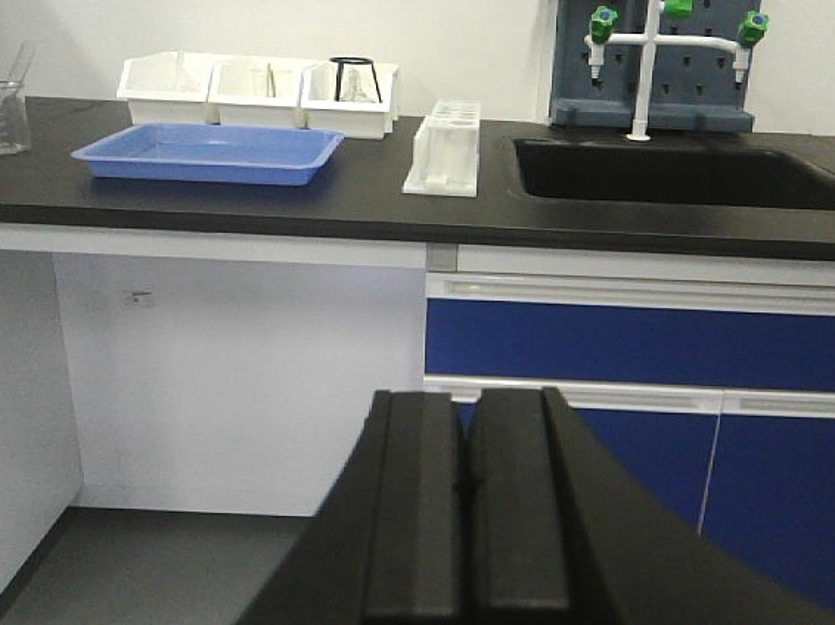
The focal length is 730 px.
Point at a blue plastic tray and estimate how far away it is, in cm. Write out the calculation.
Pixel: (177, 161)
Edge pixels: (86, 147), (328, 158)
Size in the image = sqrt((328 - 86)^2 + (158 - 147)^2) = 242 px
Actual size: about 33.2 cm
Depth = focal length * actual size / size in the image = 730 * 33.2 / 242 = 100.1 cm
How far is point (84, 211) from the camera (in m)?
0.867
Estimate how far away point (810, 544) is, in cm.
102.4
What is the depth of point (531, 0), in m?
1.486
